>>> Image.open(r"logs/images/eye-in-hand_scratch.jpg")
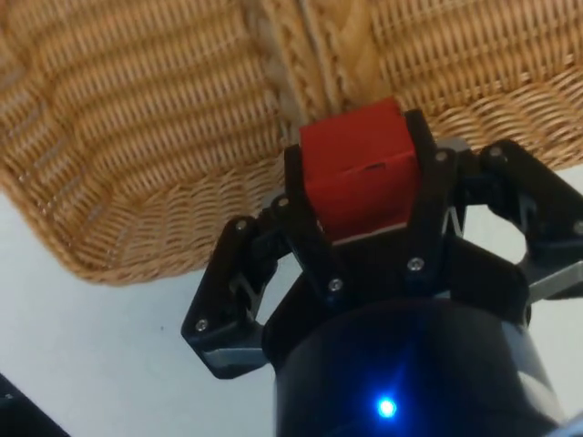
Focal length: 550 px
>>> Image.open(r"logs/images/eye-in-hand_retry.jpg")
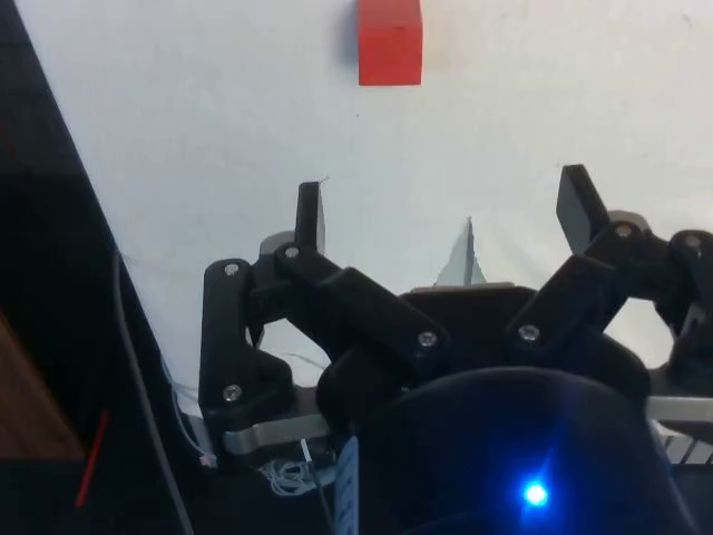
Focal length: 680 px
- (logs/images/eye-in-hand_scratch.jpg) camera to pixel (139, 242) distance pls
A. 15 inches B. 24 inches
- A.
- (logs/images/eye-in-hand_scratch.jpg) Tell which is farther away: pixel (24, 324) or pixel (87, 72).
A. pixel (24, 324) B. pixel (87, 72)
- A.
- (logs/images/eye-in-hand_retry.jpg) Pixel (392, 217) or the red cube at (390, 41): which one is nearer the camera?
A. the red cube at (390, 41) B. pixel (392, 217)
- A.
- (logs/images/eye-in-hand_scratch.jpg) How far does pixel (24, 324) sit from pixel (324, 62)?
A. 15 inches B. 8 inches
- A.
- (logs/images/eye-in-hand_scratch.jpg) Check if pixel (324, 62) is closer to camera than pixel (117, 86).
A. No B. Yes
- B.
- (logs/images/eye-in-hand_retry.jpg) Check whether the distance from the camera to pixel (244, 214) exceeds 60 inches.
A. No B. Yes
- A.
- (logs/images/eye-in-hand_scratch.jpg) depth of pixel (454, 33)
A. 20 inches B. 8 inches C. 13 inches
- C.
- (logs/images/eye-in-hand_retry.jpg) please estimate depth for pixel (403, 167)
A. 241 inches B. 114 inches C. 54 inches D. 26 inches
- D.
